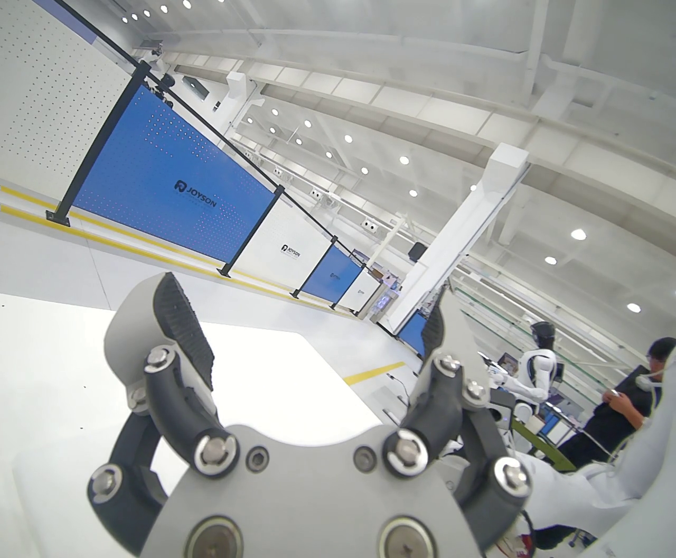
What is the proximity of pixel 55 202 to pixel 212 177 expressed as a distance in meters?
1.082

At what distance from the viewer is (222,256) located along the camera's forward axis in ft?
8.852

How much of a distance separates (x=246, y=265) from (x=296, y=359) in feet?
7.990

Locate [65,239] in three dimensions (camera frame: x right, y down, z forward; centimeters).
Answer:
(-155.2, -25.9, 144.2)

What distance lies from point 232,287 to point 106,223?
45.21 inches

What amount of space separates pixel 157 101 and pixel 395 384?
3816 mm

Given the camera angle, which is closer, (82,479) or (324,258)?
(82,479)

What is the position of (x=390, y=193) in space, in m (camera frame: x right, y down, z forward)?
(1.734, -2.185, 6.195)

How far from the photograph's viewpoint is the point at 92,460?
239mm

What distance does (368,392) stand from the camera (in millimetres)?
2604

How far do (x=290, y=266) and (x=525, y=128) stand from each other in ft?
12.512

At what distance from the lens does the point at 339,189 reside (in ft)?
21.505

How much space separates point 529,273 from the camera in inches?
203.70

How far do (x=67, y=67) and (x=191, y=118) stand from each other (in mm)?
750

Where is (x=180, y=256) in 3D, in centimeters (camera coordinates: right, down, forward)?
(-133.3, -25.0, 238.5)

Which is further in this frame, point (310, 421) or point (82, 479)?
point (310, 421)

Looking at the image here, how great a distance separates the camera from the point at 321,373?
78.2 cm

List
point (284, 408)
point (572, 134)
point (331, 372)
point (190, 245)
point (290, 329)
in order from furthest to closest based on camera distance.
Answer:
1. point (572, 134)
2. point (290, 329)
3. point (190, 245)
4. point (331, 372)
5. point (284, 408)

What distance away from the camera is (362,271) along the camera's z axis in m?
5.021

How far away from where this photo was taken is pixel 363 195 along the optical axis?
6.451 metres

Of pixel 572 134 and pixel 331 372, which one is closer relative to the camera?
pixel 331 372

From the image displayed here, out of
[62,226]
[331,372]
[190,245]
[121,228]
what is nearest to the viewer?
[331,372]

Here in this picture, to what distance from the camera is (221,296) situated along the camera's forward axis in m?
2.254
